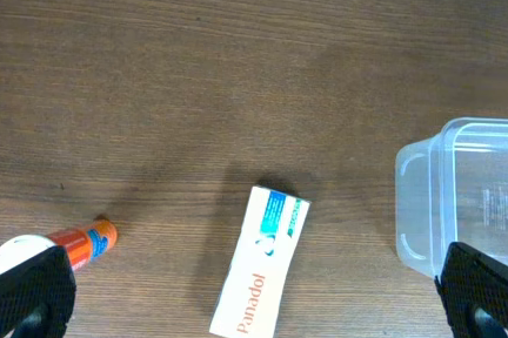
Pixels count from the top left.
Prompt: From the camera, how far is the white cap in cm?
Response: 19.1 centimeters

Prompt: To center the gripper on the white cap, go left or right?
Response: left

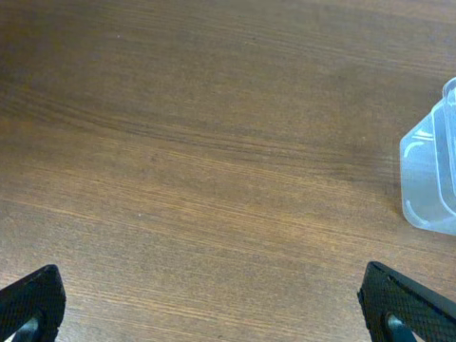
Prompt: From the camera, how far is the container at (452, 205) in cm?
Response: 26.1 centimeters

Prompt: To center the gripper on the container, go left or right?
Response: right

